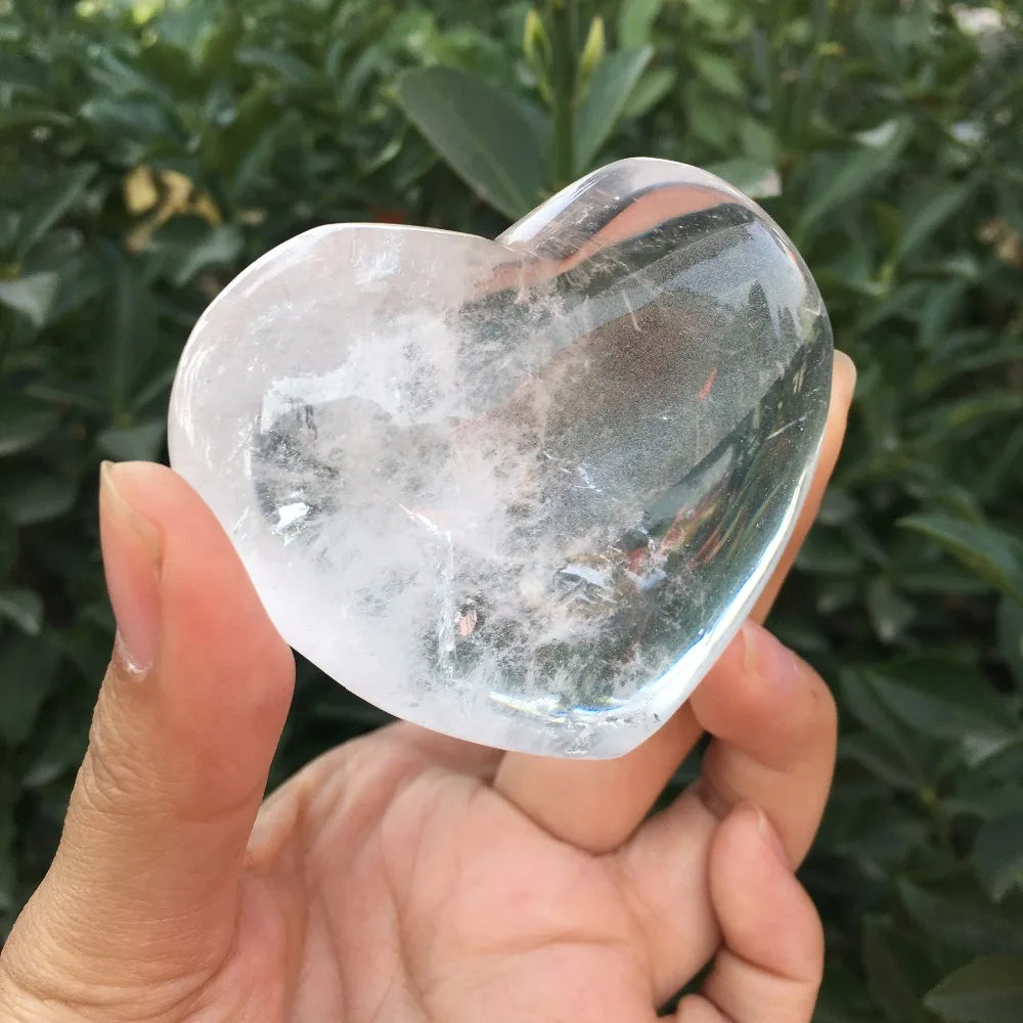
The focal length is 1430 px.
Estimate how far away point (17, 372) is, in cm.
29.5
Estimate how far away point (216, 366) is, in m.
0.215
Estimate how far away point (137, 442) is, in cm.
26.9
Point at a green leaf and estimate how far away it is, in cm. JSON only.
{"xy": [477, 135], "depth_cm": 27.9}
